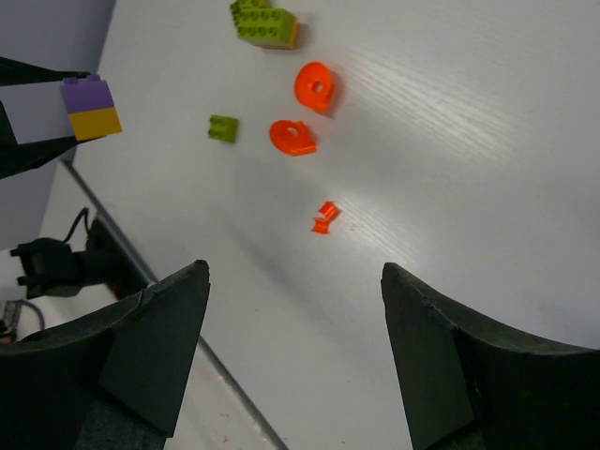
In image terms, to be aligned with the gripper, the yellow brick at 95,124 must travel to the right.
To bring the purple-and-yellow brick at 86,97 to the horizontal middle of the image, push it to the right.
